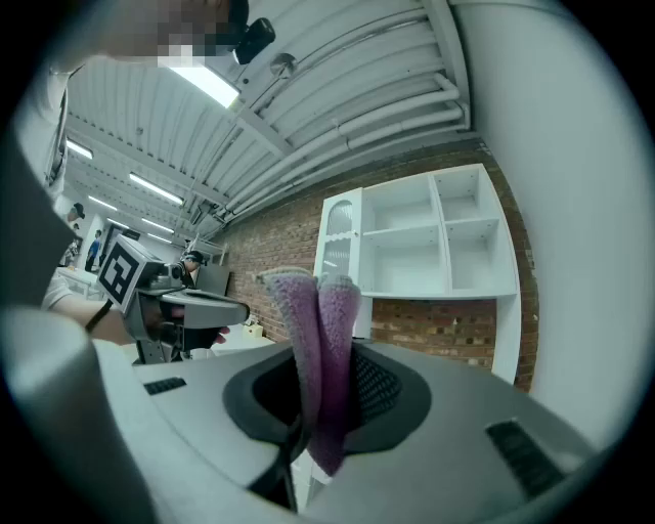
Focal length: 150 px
Measured point to point, the cloth at pixel (319, 317) and the spot at (347, 188) are 1.56 meters apart.
The spot at (294, 234) and the spot at (310, 319) are 1.68 meters apart.
Relative to the camera, the cloth at pixel (319, 317) sits at a depth of 0.08 meters.
